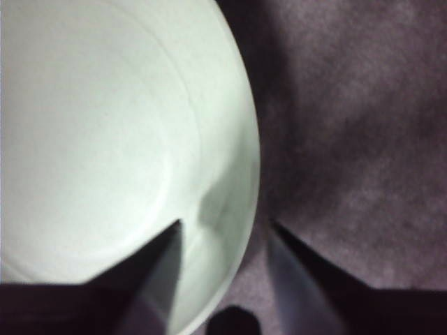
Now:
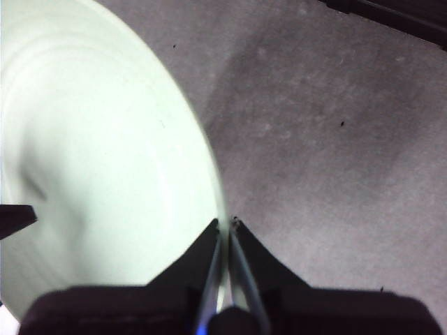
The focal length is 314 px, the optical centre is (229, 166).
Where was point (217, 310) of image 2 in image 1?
moved
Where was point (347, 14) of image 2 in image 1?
out of view
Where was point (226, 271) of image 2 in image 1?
on the gripper
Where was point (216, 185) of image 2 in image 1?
moved
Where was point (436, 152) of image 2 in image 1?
out of view
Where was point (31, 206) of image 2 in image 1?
out of view
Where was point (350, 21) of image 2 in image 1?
out of view
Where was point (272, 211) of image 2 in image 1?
out of view
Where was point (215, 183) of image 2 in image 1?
moved
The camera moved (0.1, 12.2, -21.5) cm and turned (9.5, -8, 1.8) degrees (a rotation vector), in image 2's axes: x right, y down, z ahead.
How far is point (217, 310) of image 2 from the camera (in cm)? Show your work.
Same point in image 1: it moved, so can't triangulate
Depth ≈ 11.6 cm
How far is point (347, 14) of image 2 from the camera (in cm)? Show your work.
Same point in image 1: out of view, so can't triangulate
Depth ≈ 31.1 cm
